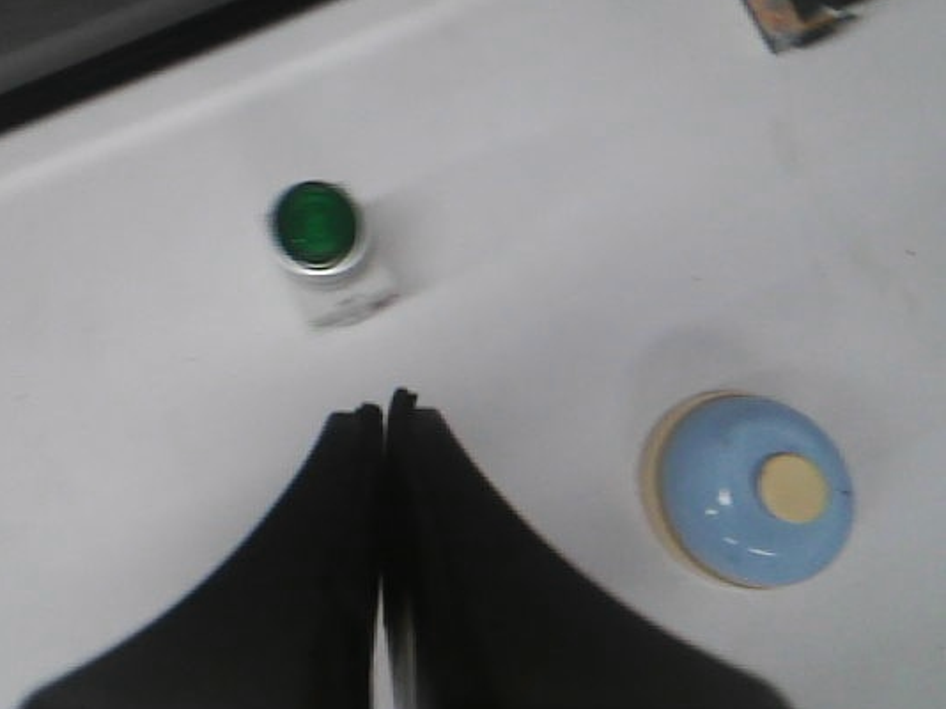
[request] How far away does the green-capped pushbutton sit from the point where this was shot?
[reply] 0.225 meters
[request] gripper aperture needed for the green-capped pushbutton?
[reply] 0.022 meters
